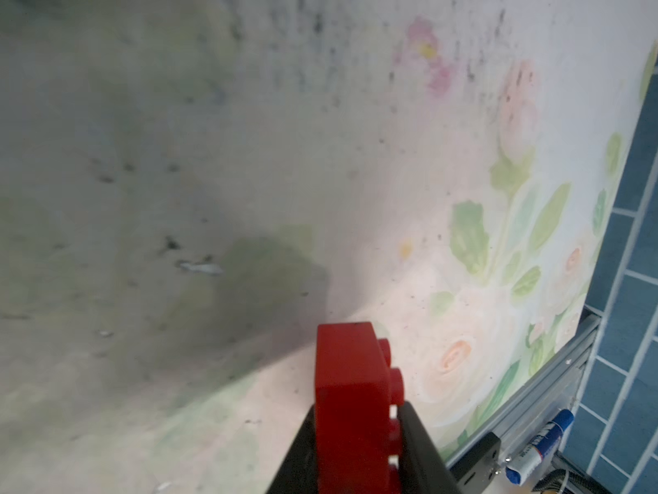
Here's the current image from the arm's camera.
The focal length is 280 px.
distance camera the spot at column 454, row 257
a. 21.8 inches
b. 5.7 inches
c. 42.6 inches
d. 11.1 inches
b
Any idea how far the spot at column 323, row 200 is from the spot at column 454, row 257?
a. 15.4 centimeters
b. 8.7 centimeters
b
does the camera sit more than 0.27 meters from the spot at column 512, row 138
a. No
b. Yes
a
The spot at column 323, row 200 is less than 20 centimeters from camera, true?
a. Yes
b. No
a
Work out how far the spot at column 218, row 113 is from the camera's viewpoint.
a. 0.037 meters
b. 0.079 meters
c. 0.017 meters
b
